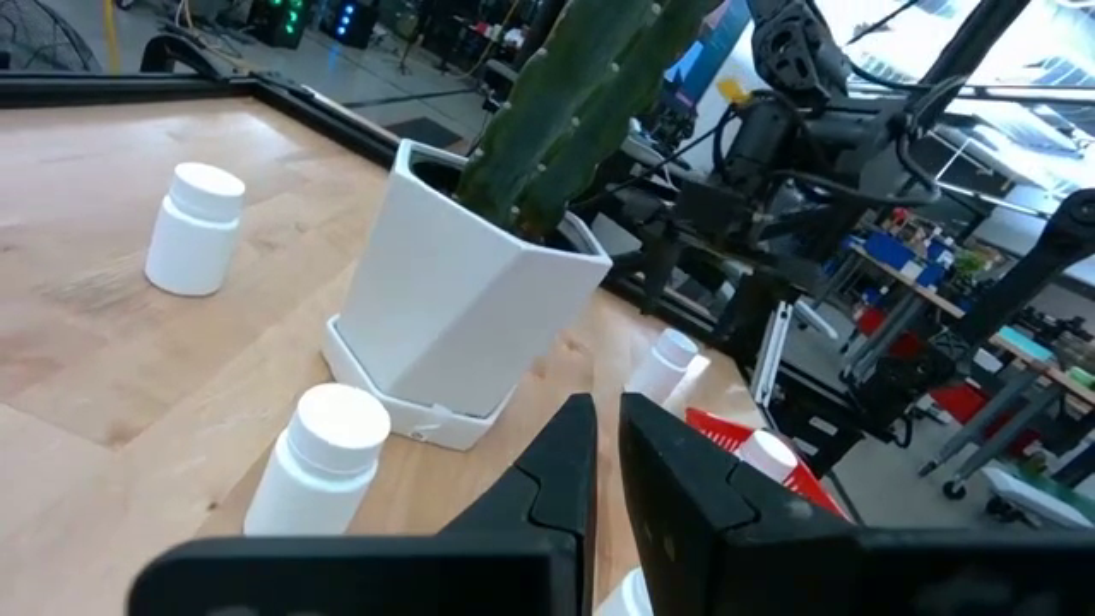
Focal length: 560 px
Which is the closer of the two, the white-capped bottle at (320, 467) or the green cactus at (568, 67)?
the white-capped bottle
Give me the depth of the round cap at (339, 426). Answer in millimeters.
207 millimeters
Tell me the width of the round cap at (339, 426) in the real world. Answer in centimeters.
3.3 centimeters
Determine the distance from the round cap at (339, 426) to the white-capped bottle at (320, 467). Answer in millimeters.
16 millimeters
